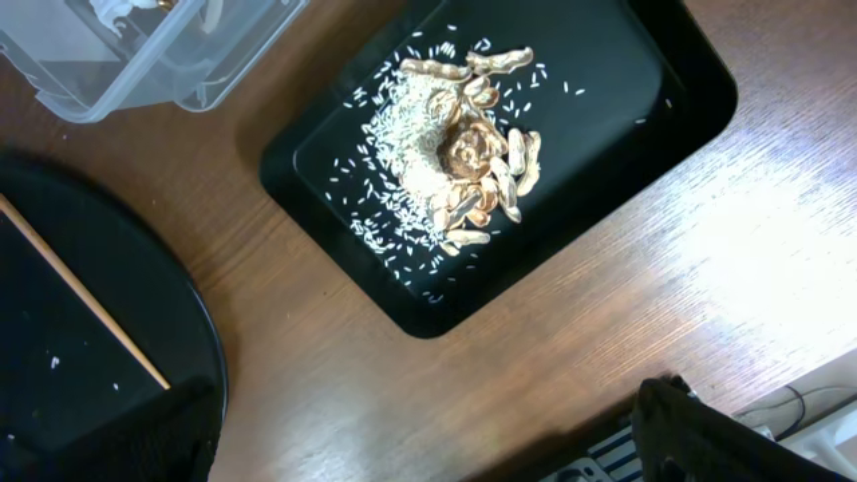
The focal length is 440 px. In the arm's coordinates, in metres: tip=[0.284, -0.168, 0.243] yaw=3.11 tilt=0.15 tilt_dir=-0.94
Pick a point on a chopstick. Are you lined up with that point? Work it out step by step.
Chopstick: pixel (36, 245)
Where the gripper would land: (455, 187)
Gap right in the picture ≈ -0.365 m
Gap up in the picture ≈ -0.062 m
Picture right, in the arm's axes = (cos(yaw), sin(yaw)) = (cos(3.11), sin(3.11)) = (-1.000, 0.032)
Picture up, in the arm's axes = (-sin(yaw), cos(yaw)) = (-0.032, -1.000)
Move = gap right · picture right + gap up · picture up = -0.365 · (-1.000, 0.032) + (-0.062) · (-0.032, -1.000) = (0.367, 0.050) m
Goal = tip + move = (0.284, -0.168) + (0.367, 0.050) = (0.651, -0.118) m
Length of the move = √(0.367² + 0.050²) = 0.370 m
Lined up (within 0.02 m)? 0.370 ≥ 0.02, so no
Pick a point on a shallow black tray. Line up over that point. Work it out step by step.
Shallow black tray: pixel (623, 47)
Where the gripper would land: (455, 187)
Gap right in the picture ≈ 0.109 m
Gap up in the picture ≈ 0.097 m
Picture right, in the arm's axes = (cos(yaw), sin(yaw)) = (cos(3.11), sin(3.11)) = (-1.000, 0.032)
Picture up, in the arm's axes = (-sin(yaw), cos(yaw)) = (-0.032, -1.000)
Move = gap right · picture right + gap up · picture up = 0.109 · (-1.000, 0.032) + 0.097 · (-0.032, -1.000) = (-0.112, -0.094) m
Goal = tip + move = (0.284, -0.168) + (-0.112, -0.094) = (0.172, -0.262) m
Length of the move = √((-0.112)² + (-0.094)²) = 0.146 m
Lined up before moving (within 0.02 m)? 0.146 ≥ 0.02, so no
